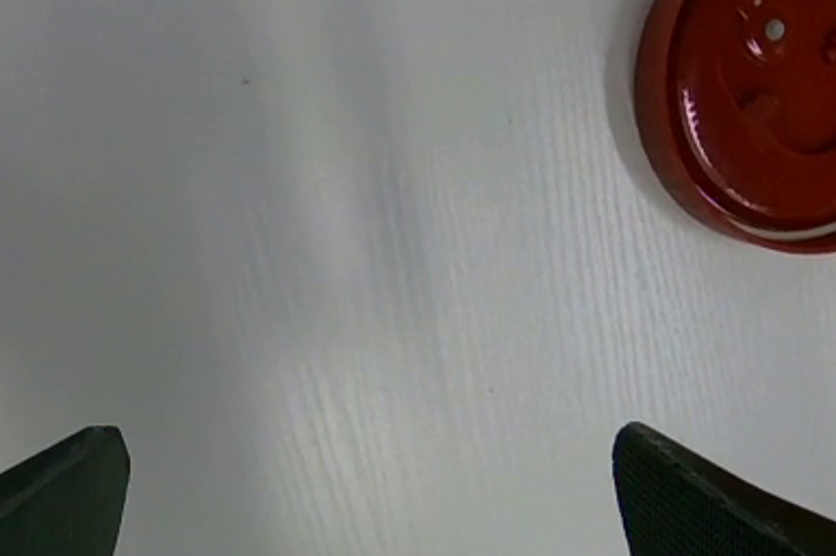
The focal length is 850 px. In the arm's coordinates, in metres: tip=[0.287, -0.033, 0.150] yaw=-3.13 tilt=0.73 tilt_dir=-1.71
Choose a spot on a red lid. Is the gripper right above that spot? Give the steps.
Red lid: pixel (811, 74)
Where the gripper would land: (311, 337)
Gap right in the image ~ 0.169 m
Gap up in the image ~ 0.086 m
Image right, in the arm's axes = (cos(yaw), sin(yaw)) = (cos(-3.13), sin(-3.13)) = (-1.000, -0.012)
Image up, in the arm's axes = (-sin(yaw), cos(yaw)) = (0.012, -1.000)
Move = gap right * image right + gap up * image up = 0.169 * (-1.000, -0.012) + 0.086 * (0.012, -1.000) = (-0.168, -0.088) m
New position = tip + move = (0.287, -0.033) + (-0.168, -0.088) = (0.119, -0.121) m
Length of the move = sqrt((-0.168)**2 + (-0.088)**2) = 0.190 m
Lined up (within 0.02 m)? 0.190 >= 0.02, so no
